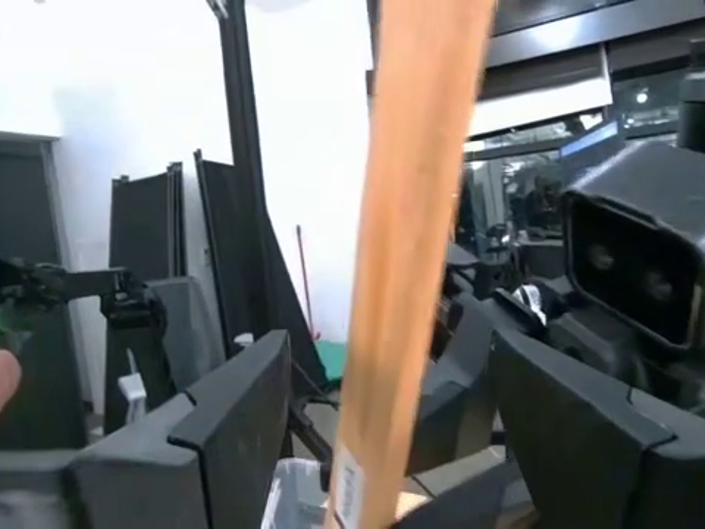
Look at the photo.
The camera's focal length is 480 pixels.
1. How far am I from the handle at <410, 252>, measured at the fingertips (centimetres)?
The Euclidean distance from the gripper fingertips to the handle at <410, 252> is 3.3 cm.
